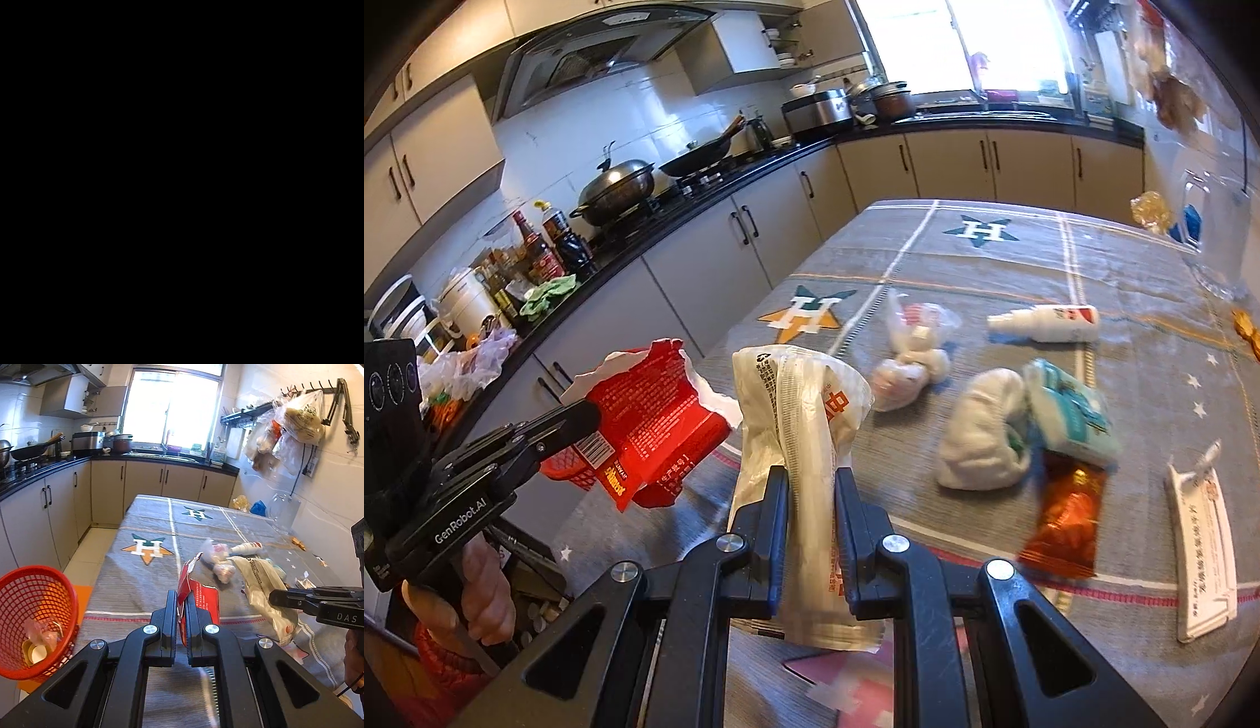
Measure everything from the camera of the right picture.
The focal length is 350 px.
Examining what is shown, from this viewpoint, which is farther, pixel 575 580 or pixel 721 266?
pixel 721 266

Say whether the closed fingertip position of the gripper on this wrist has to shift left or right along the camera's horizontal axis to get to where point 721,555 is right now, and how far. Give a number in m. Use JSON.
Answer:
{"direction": "left", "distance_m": 0.021}

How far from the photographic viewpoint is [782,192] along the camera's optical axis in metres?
1.186

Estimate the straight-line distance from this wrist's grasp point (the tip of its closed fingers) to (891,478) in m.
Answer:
0.091

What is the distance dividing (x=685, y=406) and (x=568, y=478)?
0.736 feet

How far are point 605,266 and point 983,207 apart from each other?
2.783ft

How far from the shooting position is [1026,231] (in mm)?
354

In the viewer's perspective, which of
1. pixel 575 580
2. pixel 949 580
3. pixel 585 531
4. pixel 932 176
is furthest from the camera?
pixel 932 176

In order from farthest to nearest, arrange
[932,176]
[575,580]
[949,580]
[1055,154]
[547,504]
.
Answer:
1. [932,176]
2. [1055,154]
3. [547,504]
4. [575,580]
5. [949,580]

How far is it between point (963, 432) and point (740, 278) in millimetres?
1087

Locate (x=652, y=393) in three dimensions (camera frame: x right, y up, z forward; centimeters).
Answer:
(-8.7, -0.4, 18.1)

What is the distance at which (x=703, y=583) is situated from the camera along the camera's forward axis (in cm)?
6.3

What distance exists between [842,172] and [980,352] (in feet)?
5.193

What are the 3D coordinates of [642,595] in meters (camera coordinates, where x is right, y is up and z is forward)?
(-0.037, -0.048, 0.061)

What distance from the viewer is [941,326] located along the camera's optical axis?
22.7cm

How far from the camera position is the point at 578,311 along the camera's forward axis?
70.6cm

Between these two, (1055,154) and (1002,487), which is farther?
(1055,154)

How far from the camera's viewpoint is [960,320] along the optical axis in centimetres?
27.9

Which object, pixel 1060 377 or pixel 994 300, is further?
pixel 994 300

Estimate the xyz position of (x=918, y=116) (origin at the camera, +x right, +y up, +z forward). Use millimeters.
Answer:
(580, 1385, 1288)

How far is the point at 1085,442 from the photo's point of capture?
0.125 meters

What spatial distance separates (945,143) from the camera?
3.603 feet

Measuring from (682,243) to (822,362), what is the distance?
3.135ft

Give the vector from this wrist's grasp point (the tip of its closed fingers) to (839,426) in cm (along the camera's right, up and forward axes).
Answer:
(1.3, 2.0, 0.8)

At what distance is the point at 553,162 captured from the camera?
839mm

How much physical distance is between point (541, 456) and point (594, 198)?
42.97 inches

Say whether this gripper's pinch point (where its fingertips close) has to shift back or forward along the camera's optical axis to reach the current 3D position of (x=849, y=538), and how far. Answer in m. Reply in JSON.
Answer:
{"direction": "back", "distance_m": 0.046}
